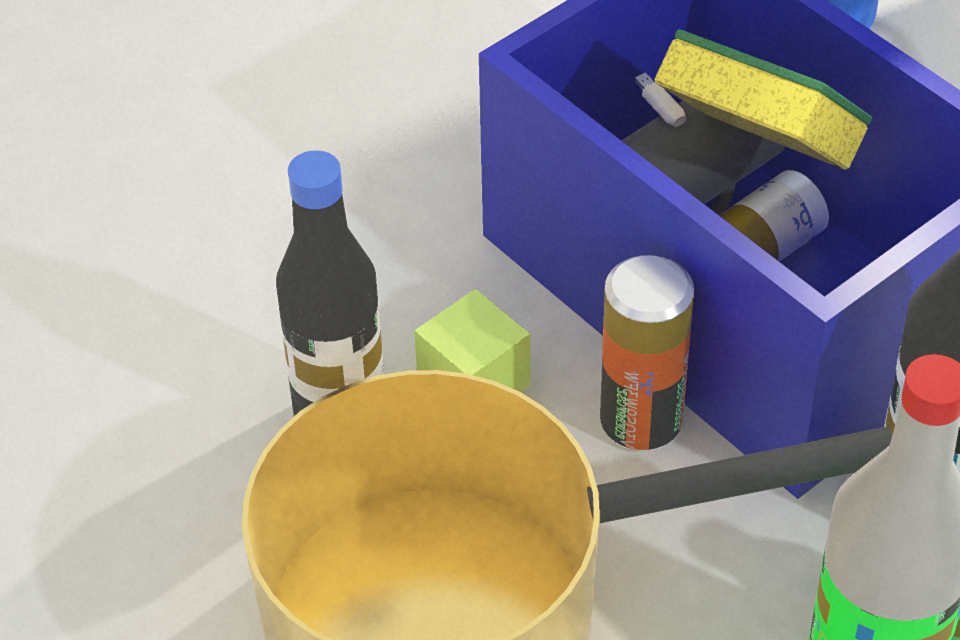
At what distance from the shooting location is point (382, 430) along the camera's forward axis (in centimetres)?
131.8

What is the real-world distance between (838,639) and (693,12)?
51.0 centimetres

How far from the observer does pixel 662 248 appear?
4.369 ft

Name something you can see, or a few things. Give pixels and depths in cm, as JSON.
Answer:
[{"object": "plug", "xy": [661, 101], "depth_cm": 143.2}, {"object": "cube", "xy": [475, 343], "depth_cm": 138.1}]

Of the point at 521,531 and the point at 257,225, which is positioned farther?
the point at 257,225

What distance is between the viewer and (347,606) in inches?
51.66

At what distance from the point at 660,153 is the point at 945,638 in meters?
0.40

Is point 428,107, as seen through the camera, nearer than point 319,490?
No

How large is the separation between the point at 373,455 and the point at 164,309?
0.734 ft

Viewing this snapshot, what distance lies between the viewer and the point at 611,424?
1.38 meters

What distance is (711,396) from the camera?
1380 mm

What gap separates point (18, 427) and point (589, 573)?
0.42m

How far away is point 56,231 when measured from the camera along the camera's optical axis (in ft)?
5.00

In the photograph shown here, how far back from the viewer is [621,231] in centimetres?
136.0

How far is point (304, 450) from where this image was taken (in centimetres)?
128.8

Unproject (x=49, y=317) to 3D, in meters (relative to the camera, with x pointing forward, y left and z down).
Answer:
(1.471, 0.290, -0.002)

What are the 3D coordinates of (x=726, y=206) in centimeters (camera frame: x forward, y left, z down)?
(150.5, -17.0, -7.8)

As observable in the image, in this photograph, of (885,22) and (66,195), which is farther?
(885,22)
